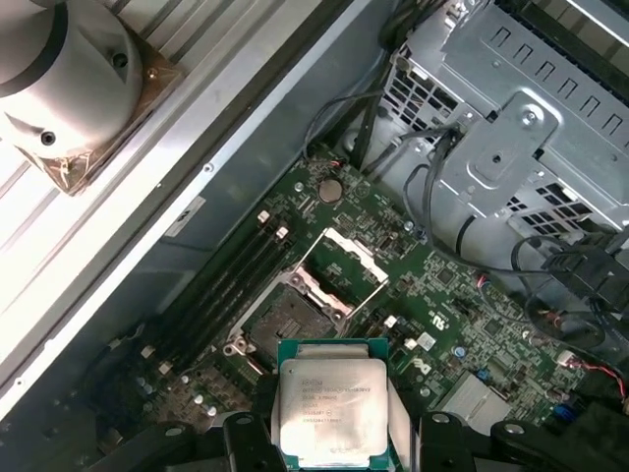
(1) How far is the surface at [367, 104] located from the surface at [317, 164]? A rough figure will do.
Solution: 75 millimeters
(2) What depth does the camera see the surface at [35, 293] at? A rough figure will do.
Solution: 366 millimeters
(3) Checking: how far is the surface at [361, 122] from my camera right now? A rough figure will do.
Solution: 360 millimeters
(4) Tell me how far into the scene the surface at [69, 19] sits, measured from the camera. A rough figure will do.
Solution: 286 millimeters
